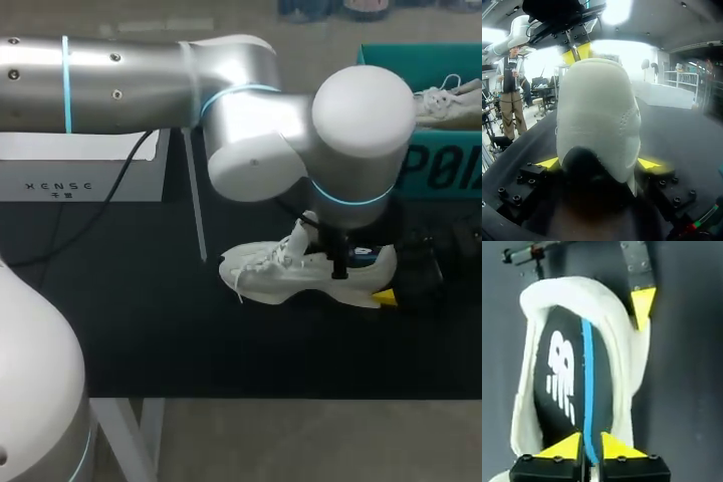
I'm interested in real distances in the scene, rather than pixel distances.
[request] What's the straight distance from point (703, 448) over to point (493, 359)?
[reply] Roughly 10.6 inches.
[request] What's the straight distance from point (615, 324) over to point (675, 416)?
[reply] Roughly 4.8 inches.
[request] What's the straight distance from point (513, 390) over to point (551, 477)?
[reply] Roughly 8.1 inches.
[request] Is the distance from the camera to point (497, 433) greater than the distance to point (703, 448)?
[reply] Yes.
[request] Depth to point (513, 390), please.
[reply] Roughly 10.3 inches.
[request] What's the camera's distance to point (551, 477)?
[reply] Roughly 3.0 inches.
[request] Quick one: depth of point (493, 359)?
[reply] Roughly 10.6 inches.
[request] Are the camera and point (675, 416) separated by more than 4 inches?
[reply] Yes.
